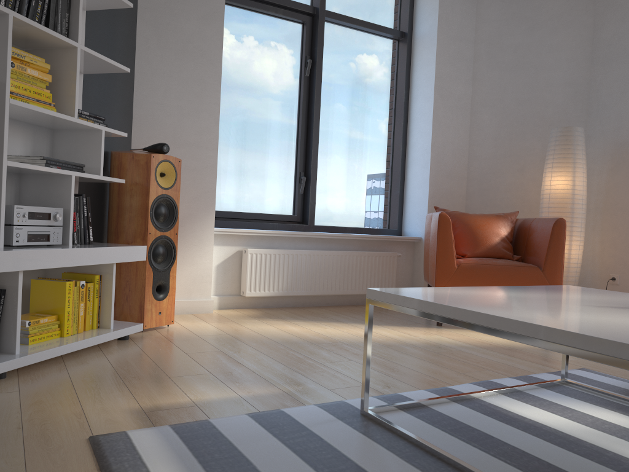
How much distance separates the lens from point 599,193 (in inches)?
182

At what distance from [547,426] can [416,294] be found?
65 centimetres

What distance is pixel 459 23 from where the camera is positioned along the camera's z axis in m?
4.90

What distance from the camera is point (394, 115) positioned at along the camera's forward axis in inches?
203

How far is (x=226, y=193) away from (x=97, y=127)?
1.71 meters

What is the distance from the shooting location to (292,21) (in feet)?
15.1

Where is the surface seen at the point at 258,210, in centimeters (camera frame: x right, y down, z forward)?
(-47, -21, 451)

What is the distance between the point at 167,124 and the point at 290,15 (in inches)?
62.9

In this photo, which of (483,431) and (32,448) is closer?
(32,448)

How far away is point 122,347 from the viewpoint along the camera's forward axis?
270cm

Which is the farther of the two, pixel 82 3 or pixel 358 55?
pixel 358 55

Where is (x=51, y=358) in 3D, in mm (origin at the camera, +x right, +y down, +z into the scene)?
(-1174, 547, 2430)

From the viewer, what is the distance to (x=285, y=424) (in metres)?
1.73

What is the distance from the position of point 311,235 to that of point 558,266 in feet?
5.90

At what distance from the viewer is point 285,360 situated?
8.57 ft

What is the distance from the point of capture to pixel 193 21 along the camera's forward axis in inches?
146

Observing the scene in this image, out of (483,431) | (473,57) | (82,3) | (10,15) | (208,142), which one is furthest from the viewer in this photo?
(473,57)

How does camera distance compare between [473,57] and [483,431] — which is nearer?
[483,431]

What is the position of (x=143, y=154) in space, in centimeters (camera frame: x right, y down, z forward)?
(-96, -45, 304)

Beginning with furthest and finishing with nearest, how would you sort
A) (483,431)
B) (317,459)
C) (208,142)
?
1. (208,142)
2. (483,431)
3. (317,459)

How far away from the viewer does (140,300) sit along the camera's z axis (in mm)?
3051

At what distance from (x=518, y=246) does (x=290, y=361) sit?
2398mm

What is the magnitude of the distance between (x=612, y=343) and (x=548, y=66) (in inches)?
172
